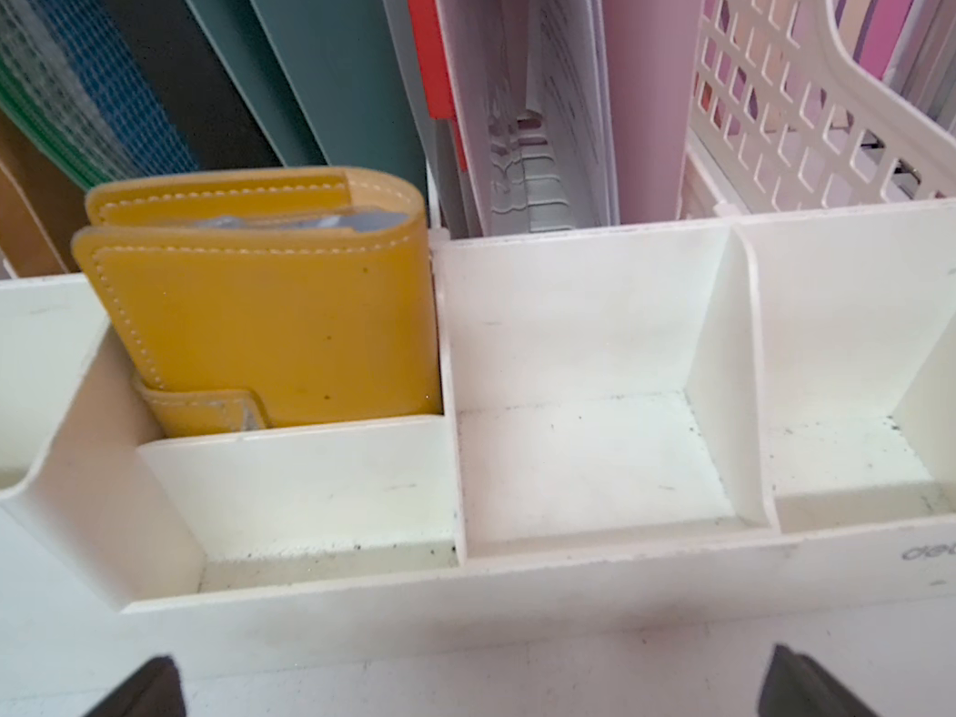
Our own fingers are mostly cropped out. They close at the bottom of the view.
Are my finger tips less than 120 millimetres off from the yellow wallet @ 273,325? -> Yep.
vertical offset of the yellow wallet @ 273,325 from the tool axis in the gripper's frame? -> Up by 27 millimetres.
